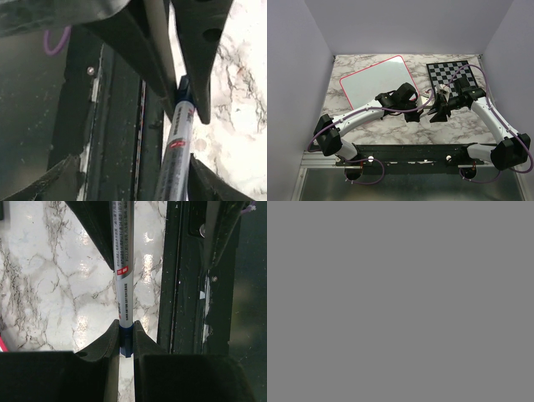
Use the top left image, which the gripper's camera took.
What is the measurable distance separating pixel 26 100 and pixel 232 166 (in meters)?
0.322

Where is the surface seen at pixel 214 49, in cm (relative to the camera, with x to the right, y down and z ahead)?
(3.5, -2.2, 14.4)

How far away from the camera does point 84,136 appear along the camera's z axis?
0.436 metres

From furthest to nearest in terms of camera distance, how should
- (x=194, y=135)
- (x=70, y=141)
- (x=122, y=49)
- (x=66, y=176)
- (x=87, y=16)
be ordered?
(x=70, y=141), (x=194, y=135), (x=122, y=49), (x=66, y=176), (x=87, y=16)

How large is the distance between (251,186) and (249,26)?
19.1 cm

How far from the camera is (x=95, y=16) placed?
0.062m

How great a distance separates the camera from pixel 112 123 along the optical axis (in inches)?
16.87

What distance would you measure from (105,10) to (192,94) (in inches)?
4.66

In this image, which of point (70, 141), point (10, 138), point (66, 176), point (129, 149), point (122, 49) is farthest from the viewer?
point (10, 138)

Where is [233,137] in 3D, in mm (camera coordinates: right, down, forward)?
(107, 39, 352)

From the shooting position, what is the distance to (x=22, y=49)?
1.867 feet

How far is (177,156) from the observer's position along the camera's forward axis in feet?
0.415

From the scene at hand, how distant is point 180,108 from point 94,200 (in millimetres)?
259

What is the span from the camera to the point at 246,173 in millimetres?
330

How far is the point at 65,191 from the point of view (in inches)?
4.74

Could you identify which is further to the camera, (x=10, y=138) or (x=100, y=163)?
(x=10, y=138)

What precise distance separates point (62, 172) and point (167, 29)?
0.312 ft

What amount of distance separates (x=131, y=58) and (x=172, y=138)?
0.040 metres

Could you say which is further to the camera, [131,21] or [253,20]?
[253,20]

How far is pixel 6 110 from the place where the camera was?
1.713 feet

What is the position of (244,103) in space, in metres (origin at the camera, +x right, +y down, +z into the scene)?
(0.121, 0.003, 0.364)

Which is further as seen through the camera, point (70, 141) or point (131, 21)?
point (70, 141)

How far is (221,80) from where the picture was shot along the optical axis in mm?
388
